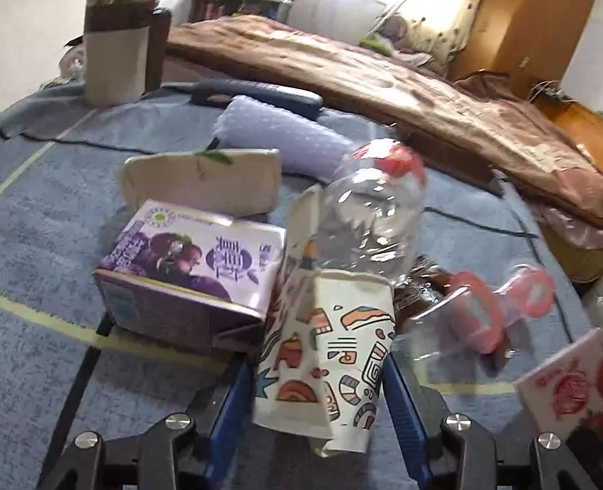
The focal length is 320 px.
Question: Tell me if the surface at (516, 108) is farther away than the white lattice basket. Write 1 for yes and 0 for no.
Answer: I can't see the white lattice basket here.

Question: ok so the surface at (529, 453) and the surface at (93, 294), which one is further away from the camera in this shot
Answer: the surface at (93, 294)

Question: I want to know how far the bubble-wrap roll is from the camera.
Answer: 23.9cm

Question: Where in the image can you see the purple juice carton?
Answer: (189, 271)

Question: Please report the distance between the lens and the surface at (410, 418).
Answer: 7.6cm

